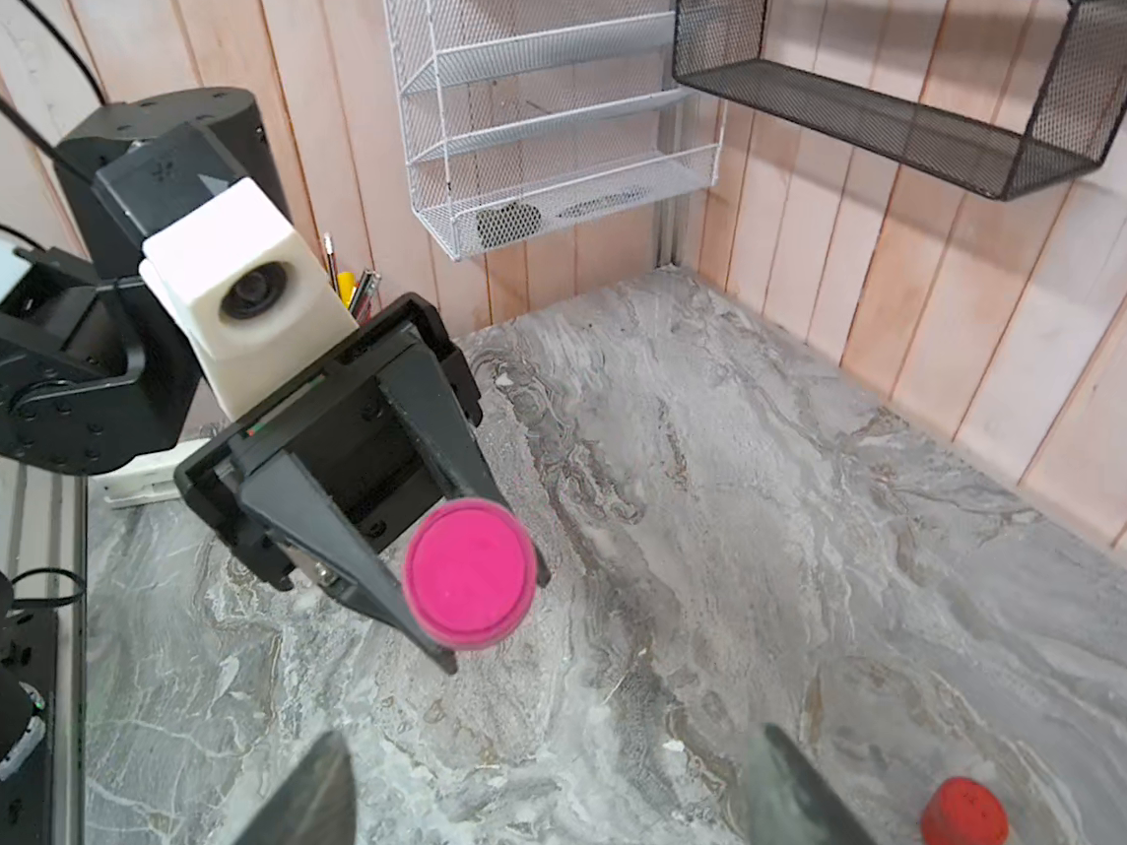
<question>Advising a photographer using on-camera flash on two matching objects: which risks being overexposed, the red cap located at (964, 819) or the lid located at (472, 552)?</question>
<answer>The lid.</answer>
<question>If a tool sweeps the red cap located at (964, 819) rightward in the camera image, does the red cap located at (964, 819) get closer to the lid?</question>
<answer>No.</answer>
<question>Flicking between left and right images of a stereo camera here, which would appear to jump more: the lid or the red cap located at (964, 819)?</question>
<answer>The lid.</answer>
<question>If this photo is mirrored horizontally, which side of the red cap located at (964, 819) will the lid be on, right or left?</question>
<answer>Right.</answer>
